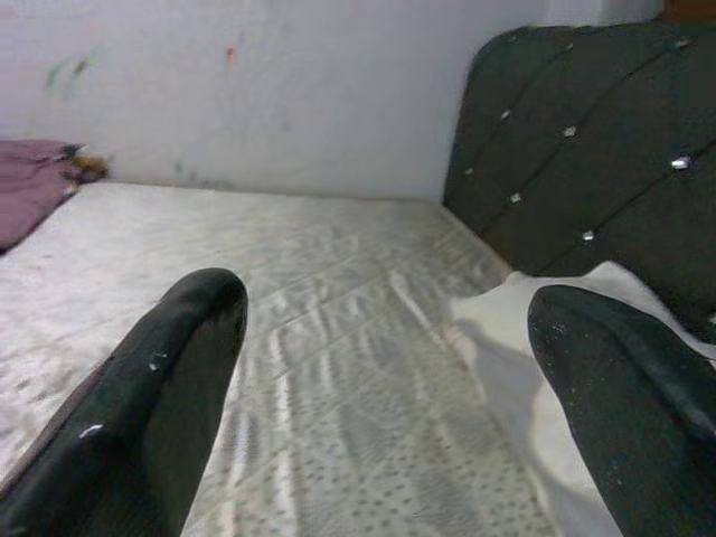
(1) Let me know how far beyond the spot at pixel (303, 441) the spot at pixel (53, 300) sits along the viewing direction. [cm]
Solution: 19.5 cm.
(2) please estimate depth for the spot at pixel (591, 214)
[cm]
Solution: 88.5 cm.
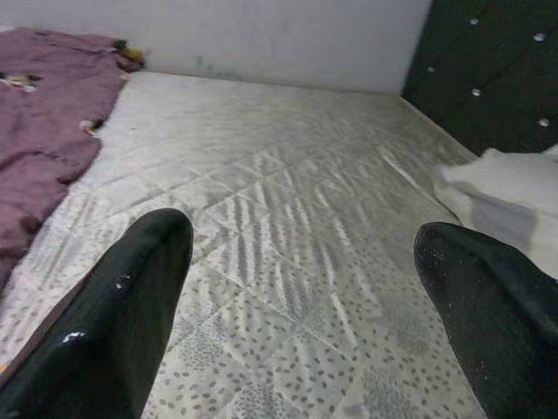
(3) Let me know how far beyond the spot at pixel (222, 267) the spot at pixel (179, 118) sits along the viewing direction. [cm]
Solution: 44.6 cm.
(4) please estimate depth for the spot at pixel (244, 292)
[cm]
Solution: 54.7 cm.
